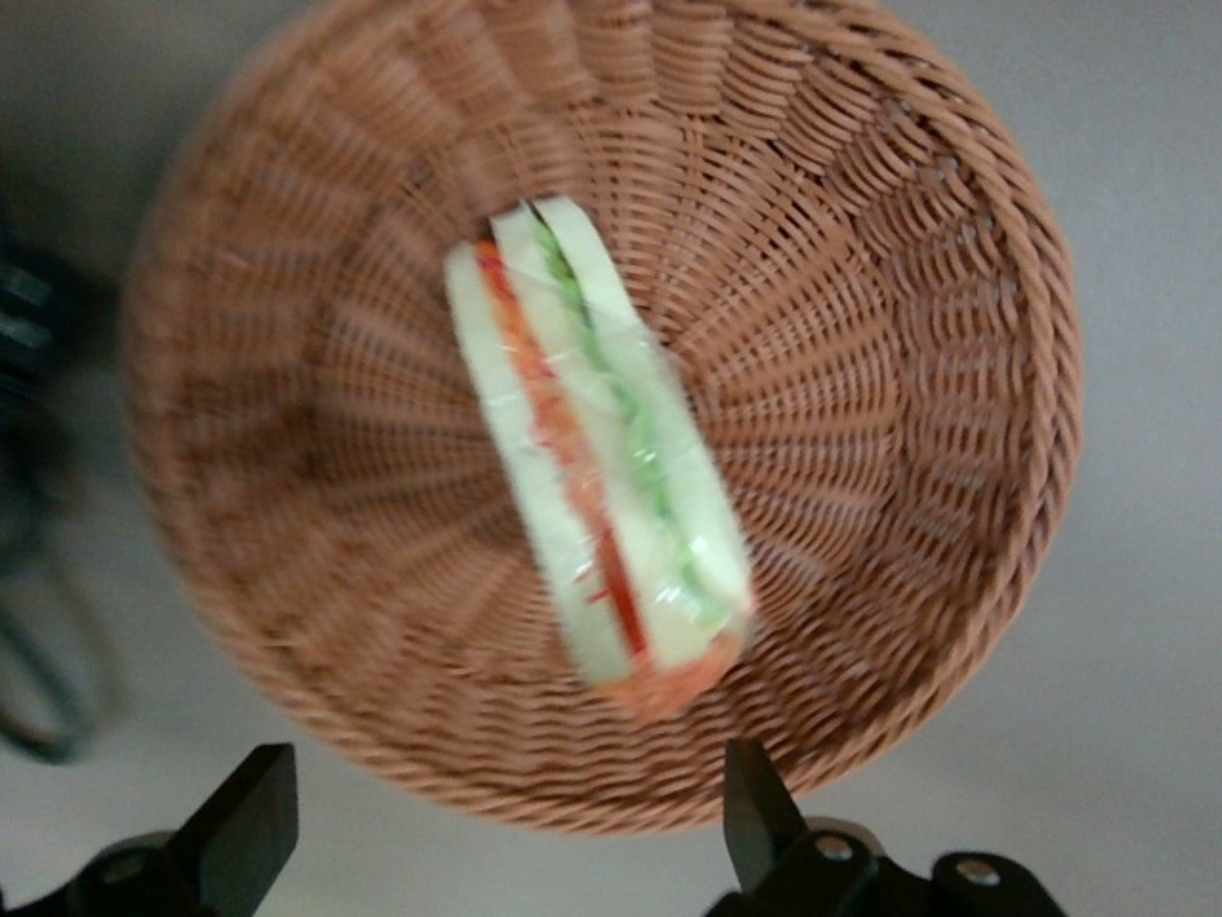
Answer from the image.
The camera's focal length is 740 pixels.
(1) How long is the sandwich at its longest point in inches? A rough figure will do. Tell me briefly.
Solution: About 6 inches, I think.
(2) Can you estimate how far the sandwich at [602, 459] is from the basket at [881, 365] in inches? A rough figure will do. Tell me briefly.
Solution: My estimate is 5 inches.
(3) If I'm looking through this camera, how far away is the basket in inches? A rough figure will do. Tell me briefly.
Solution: The depth is 10 inches.
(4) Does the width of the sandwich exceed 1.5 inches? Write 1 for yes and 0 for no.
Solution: 1
